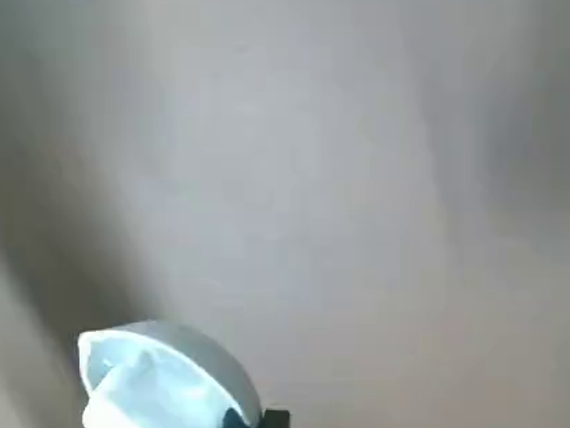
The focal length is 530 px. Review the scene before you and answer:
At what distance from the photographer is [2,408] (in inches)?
27.41

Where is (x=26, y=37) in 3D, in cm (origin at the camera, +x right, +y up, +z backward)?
(-19.0, 12.9, -39.8)

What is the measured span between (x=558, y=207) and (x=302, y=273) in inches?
7.31

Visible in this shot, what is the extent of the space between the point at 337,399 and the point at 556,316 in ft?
0.666

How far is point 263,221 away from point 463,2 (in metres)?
0.199

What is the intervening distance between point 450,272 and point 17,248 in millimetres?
409

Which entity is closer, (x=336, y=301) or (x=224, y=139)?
(x=224, y=139)

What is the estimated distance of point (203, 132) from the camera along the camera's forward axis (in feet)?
1.257

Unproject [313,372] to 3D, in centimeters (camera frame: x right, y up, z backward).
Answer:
(2.5, -14.0, -46.1)

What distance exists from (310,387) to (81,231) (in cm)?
24.9

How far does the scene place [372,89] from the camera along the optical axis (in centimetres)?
32.7

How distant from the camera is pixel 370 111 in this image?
0.333 metres

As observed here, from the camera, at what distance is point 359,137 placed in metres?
0.344

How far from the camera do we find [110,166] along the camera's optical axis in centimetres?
42.8

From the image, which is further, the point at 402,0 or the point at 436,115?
the point at 436,115

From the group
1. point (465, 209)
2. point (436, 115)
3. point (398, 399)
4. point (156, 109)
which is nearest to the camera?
point (436, 115)

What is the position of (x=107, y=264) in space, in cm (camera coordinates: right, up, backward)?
(-16.3, -4.6, -48.6)

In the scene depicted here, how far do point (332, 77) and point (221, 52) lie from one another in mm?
75

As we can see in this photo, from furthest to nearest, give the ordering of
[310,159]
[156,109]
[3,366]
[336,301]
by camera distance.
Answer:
[3,366]
[336,301]
[156,109]
[310,159]

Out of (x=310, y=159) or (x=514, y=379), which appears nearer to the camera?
(x=310, y=159)

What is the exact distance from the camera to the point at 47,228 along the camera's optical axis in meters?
0.490

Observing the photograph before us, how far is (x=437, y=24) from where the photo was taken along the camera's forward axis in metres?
0.297

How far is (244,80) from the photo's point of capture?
1.157 feet
